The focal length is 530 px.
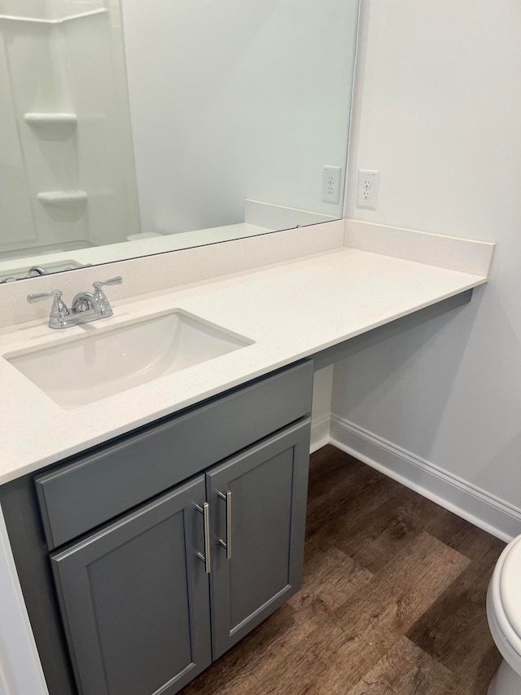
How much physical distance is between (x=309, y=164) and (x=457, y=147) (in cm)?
51

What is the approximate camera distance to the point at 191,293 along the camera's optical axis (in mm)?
1485

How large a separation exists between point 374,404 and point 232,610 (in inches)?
43.2

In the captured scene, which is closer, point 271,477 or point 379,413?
point 271,477

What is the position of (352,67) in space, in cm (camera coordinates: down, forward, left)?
(-94, 177, -31)

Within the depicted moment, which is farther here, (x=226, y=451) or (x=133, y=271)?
(x=133, y=271)

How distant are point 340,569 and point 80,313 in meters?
1.14

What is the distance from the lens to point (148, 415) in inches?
34.8

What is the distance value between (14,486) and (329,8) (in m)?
1.72

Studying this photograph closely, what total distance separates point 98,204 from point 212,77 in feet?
1.87

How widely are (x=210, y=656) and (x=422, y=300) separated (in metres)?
1.04

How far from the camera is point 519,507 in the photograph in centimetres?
175

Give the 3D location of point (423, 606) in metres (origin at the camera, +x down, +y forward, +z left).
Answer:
(0.77, 1.56, -0.49)

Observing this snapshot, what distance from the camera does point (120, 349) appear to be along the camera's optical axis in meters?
1.29

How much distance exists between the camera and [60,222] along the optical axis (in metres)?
1.30

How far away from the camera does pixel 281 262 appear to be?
1.79 meters

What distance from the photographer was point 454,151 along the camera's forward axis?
5.22 feet

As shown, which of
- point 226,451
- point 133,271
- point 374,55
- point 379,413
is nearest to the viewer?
point 226,451

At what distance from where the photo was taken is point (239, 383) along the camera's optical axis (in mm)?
1013

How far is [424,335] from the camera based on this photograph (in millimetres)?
1875

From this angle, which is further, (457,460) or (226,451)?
(457,460)

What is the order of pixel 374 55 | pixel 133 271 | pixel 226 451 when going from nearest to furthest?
1. pixel 226 451
2. pixel 133 271
3. pixel 374 55

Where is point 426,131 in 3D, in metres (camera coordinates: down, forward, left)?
(-0.67, 1.64, -0.52)
